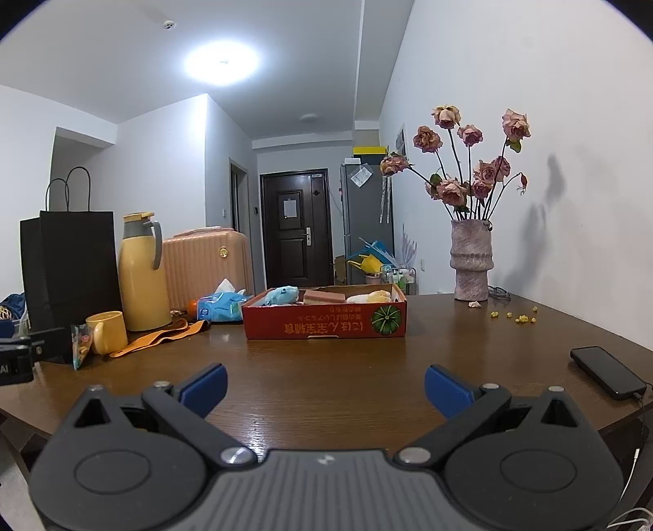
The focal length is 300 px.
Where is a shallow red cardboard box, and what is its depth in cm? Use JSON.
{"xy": [372, 320], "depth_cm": 57.9}
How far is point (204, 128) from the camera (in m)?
2.759
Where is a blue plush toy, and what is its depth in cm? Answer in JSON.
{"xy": [289, 293], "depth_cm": 70.5}
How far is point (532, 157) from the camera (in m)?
0.688
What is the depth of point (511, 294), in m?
0.881
